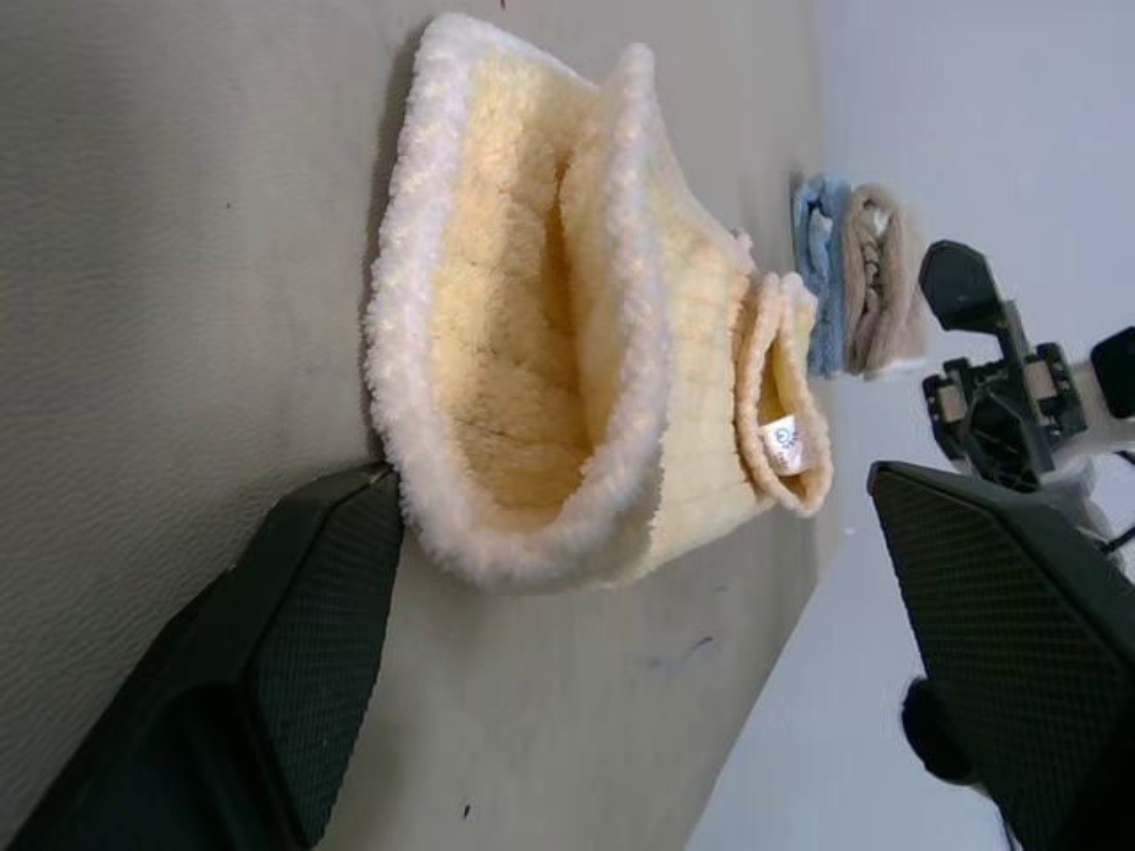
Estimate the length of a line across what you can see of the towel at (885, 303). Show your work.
True span ≈ 13.6 cm
Edges: (883, 188), (887, 376)
Span in the image = √((887 - 883)² + (376 - 188)²) = 188 px
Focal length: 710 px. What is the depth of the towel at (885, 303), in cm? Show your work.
Distance from the camera = focal length · true span / span in the image = 710 · 13.6 / 188 = 51.4 cm
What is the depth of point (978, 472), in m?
0.31
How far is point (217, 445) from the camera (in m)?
0.09
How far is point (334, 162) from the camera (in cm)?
10.3
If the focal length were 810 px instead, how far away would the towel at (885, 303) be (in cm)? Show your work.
Distance from the camera = focal length · true span / span in the image = 810 · 13.6 / 188 = 58.6 cm
